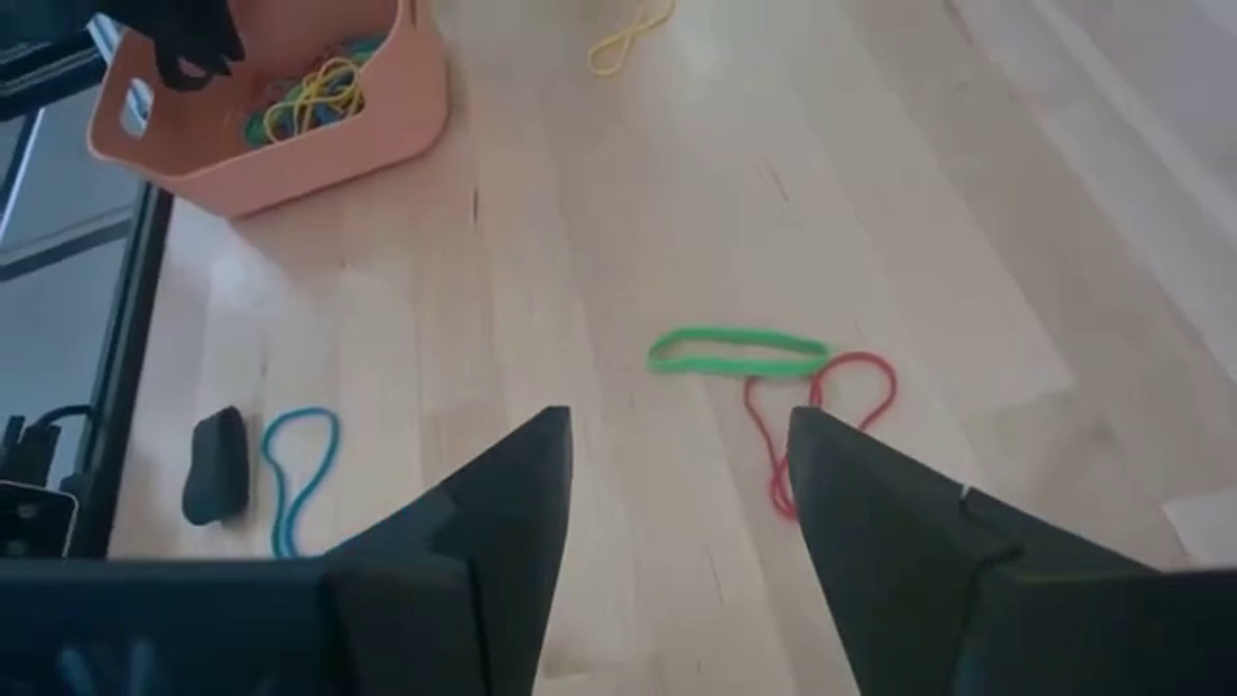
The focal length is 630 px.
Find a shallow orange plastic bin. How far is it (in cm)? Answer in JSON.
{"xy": [190, 153], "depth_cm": 42.3}
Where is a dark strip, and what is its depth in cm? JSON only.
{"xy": [105, 441], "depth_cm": 36.2}
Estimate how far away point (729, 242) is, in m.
0.317
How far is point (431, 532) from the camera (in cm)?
6.4
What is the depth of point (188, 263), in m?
0.417
